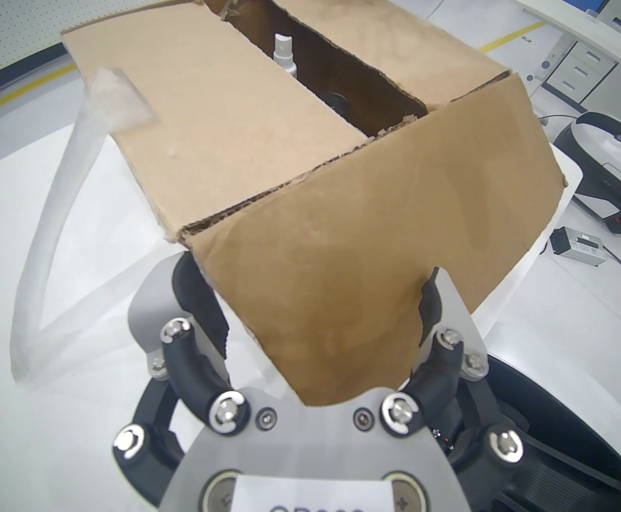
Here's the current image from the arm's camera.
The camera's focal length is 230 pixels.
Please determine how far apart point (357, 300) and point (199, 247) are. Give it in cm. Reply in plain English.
Measured in 3D, the distance from point (357, 300) to point (199, 247) is 7.4 centimeters.
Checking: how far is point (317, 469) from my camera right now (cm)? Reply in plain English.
The image puts point (317, 469) at a depth of 5.2 centimeters.
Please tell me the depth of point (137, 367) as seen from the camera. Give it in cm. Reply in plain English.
Relative to the camera, point (137, 367) sits at a depth of 20.6 centimeters.
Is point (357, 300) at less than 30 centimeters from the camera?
Yes.
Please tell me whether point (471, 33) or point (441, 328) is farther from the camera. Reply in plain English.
Between point (471, 33) and point (441, 328), the more distant from the lens is point (471, 33).
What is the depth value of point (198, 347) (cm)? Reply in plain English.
From where the picture was taken, point (198, 347) is about 7.5 centimeters away.
